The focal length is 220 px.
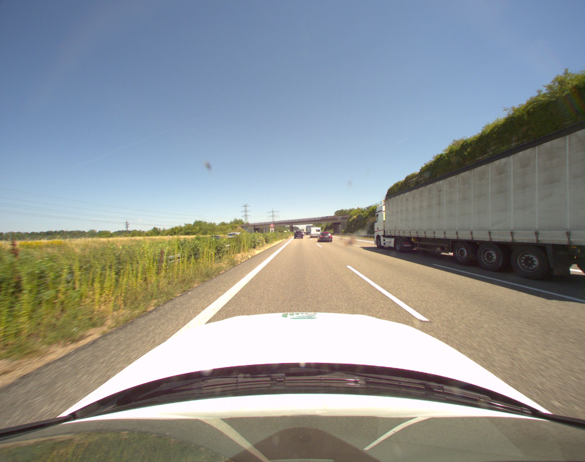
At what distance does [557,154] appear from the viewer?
224 inches

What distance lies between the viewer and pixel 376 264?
32.0 ft

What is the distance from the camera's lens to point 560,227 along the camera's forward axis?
5.63m

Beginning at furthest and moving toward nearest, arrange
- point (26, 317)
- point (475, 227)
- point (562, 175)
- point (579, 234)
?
point (475, 227) → point (562, 175) → point (579, 234) → point (26, 317)

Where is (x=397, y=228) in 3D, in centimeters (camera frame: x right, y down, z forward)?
(691, -5, 1494)

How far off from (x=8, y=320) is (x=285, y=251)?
14347 mm

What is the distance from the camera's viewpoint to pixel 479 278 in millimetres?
6568

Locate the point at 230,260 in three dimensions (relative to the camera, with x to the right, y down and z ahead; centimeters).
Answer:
(-300, 138, 1000)

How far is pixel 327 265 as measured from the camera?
967 cm

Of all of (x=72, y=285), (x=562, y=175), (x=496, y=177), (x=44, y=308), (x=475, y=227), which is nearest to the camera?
(x=44, y=308)

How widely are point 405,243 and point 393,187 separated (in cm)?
4382

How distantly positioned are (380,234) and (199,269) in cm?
1468

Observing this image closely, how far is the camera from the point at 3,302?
325 cm

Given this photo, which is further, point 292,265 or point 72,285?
point 292,265

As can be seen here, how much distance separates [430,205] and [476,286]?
254 inches

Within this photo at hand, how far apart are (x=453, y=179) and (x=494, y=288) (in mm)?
5848

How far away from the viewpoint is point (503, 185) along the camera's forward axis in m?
7.20

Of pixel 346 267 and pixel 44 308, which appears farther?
pixel 346 267

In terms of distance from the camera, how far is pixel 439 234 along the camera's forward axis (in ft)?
34.4

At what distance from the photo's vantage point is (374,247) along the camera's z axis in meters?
20.0

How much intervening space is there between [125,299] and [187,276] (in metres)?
2.16

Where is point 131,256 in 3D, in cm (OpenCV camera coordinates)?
(-432, 69, 574)

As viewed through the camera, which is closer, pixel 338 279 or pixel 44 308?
pixel 44 308
